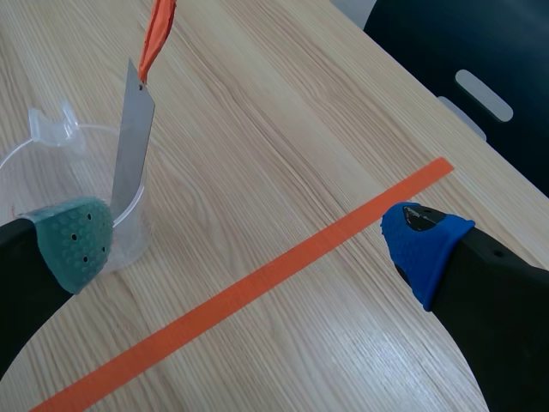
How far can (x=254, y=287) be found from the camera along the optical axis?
0.935ft

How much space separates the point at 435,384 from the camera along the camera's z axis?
0.869 ft

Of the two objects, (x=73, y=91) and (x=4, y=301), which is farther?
(x=73, y=91)

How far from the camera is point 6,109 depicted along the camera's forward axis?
34.3cm

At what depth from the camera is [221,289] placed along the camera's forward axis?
0.926 ft

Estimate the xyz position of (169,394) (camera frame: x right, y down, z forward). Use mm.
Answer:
(-81, 139, 243)

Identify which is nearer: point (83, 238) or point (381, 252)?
point (83, 238)

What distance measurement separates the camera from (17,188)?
22.8cm

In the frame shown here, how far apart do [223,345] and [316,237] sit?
0.123 metres

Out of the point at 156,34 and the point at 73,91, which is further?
the point at 73,91

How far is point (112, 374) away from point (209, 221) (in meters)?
0.141

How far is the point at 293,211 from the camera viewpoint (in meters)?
0.323

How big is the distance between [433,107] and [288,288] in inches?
11.33

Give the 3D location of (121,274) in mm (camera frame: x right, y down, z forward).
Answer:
(-133, 59, 279)

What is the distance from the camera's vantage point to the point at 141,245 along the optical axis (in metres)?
0.276

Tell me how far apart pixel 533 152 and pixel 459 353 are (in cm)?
33.4

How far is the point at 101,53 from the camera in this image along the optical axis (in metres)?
0.393

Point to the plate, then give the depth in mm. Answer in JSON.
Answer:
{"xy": [133, 146], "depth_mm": 215}
